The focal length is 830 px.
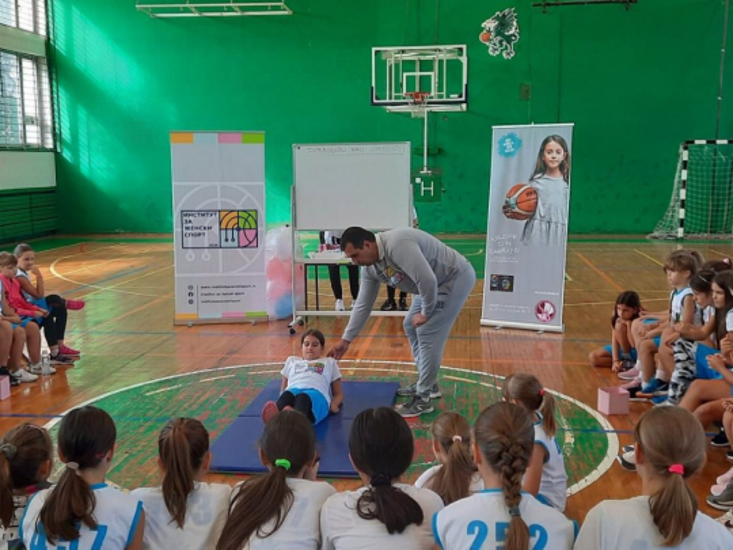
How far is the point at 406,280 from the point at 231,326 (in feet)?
11.7

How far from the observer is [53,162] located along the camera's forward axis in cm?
1849

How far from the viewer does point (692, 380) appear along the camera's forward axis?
17.7 ft

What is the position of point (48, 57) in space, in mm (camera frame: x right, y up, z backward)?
(-6992, 4769, -18056)

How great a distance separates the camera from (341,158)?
872 cm

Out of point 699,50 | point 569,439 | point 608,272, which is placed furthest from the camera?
point 699,50

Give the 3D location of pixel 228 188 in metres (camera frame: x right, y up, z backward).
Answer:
(-1.43, 0.90, -8.58)

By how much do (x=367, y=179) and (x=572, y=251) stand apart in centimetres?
717

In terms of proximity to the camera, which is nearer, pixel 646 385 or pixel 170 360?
pixel 646 385

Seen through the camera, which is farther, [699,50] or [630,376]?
[699,50]

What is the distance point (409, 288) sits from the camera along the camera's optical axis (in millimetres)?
5655

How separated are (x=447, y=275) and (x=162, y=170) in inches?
539

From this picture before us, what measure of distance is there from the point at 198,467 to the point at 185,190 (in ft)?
19.9

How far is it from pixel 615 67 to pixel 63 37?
11784 mm

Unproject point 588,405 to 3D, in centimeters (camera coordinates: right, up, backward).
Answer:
(153, -90, -583)

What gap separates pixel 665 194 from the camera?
17454 mm

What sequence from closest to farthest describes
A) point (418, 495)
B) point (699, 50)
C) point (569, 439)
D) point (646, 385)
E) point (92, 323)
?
point (418, 495) < point (569, 439) < point (646, 385) < point (92, 323) < point (699, 50)

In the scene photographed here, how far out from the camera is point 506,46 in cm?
1442

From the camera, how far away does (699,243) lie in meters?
15.9

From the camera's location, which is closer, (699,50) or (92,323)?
(92,323)

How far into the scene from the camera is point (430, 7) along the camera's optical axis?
1711 cm

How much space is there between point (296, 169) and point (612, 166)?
10.5 m

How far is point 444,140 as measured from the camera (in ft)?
57.4
